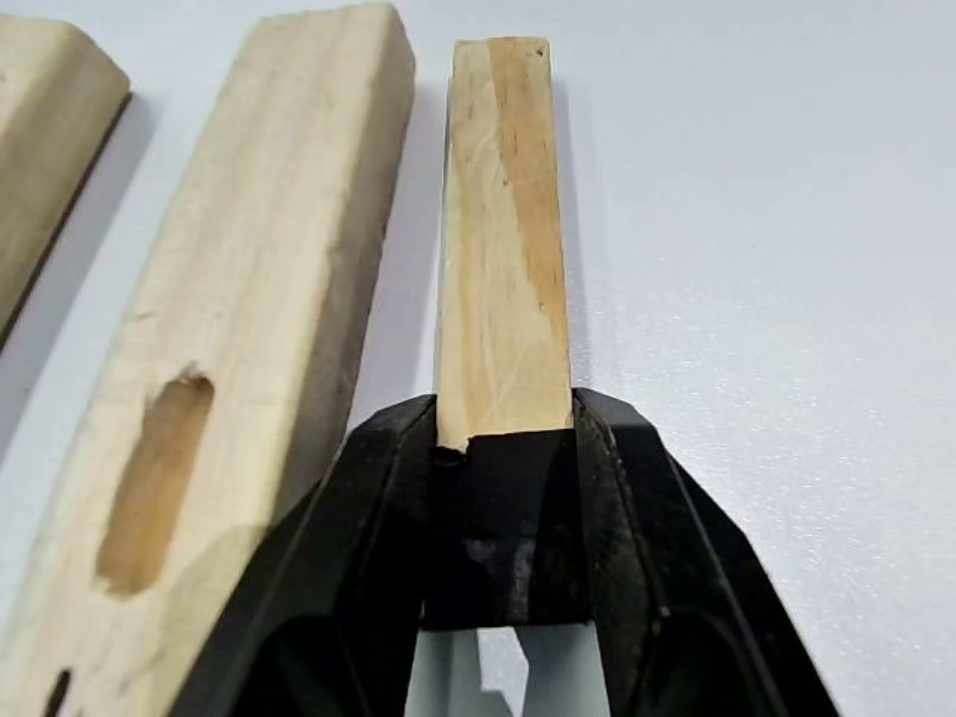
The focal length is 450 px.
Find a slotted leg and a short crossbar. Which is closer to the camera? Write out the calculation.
Slotted leg: at (211, 389), depth ≈ 8.6 cm
Short crossbar: at (501, 254), depth ≈ 11.0 cm
Depths: 8.6 < 11.0
Closer: slotted leg
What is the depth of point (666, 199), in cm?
12.0
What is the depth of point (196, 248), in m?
0.099
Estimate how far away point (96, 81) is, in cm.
12.9
